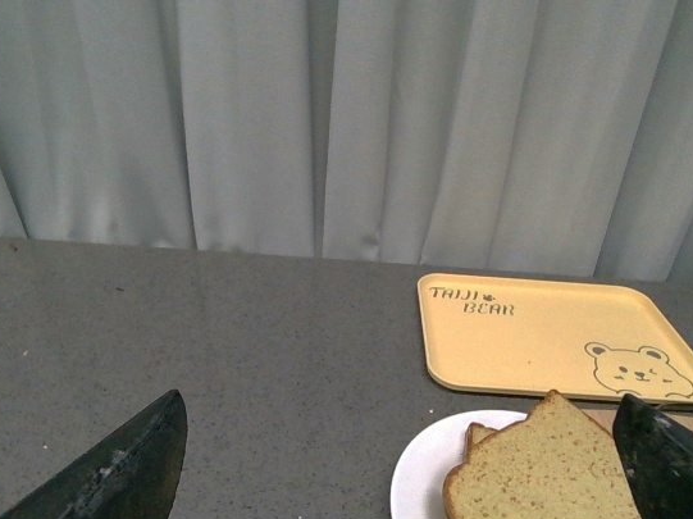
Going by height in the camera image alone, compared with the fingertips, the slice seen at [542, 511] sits lower.
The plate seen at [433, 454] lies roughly 33 centimetres from the fingertips.
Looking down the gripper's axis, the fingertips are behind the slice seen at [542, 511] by 14 centimetres.
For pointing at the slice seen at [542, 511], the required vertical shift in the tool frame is down.
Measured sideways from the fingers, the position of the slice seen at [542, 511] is 12 centimetres to the right.
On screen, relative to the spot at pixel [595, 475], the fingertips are higher.
